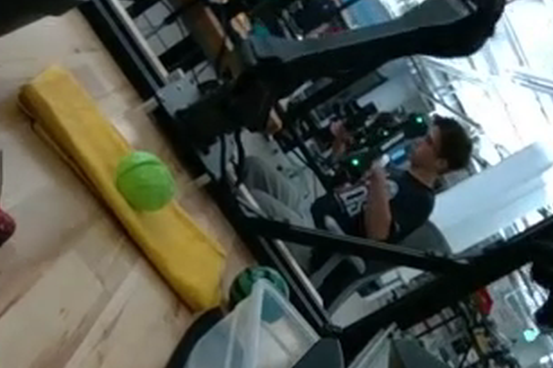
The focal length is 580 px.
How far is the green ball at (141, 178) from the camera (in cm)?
48.6
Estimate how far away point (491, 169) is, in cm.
465.0
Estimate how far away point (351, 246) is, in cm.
81.8
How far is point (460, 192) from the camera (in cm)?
464.2
